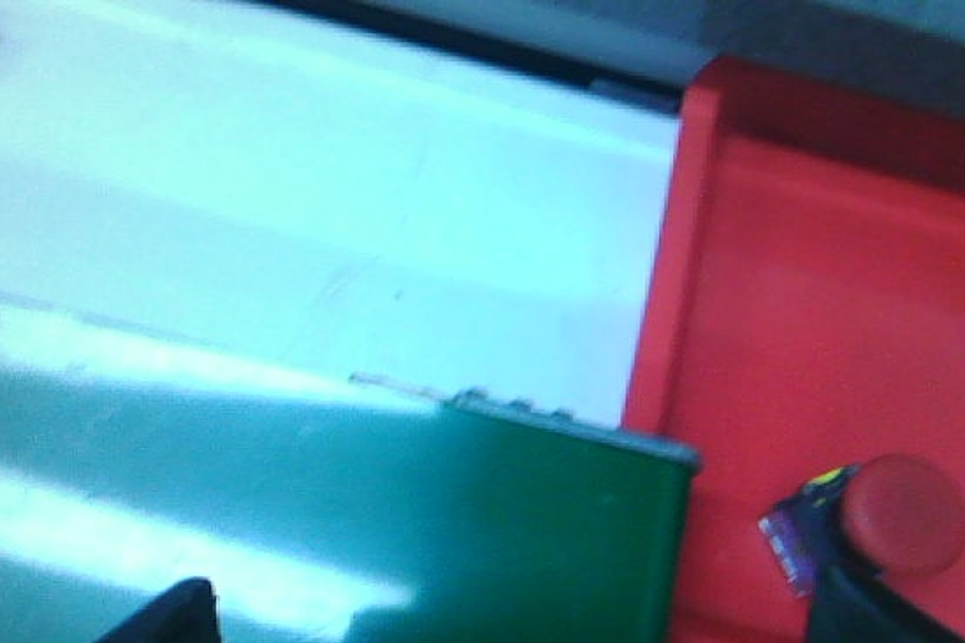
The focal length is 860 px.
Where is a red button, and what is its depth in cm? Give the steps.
Location: (906, 517)
Edges: (905, 455), (905, 571)
Size in pixels = 571 - 455 = 116 px
Physical size ≈ 3.5 cm
Depth = focal length * physical size / size in pixels = 860 * 3.5 / 116 = 25.9 cm
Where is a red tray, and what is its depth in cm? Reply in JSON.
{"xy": [865, 290], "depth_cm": 36.6}
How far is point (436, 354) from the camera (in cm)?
33.8
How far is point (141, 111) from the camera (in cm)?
35.4
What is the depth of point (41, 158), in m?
0.344
